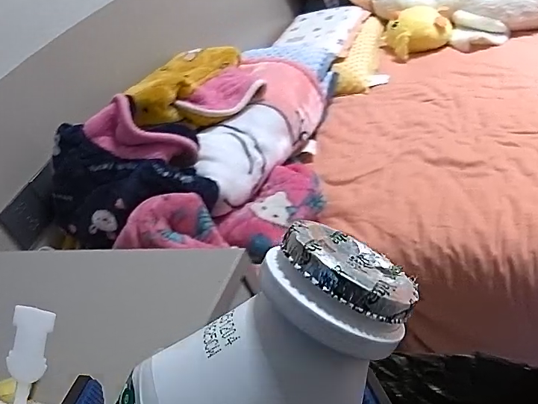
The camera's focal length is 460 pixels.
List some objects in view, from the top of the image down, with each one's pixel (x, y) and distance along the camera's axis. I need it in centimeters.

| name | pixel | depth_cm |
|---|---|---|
| yellow plush toy | [422, 28] | 108.7 |
| yellow plush toy | [153, 98] | 75.4 |
| pink blanket | [291, 193] | 77.4 |

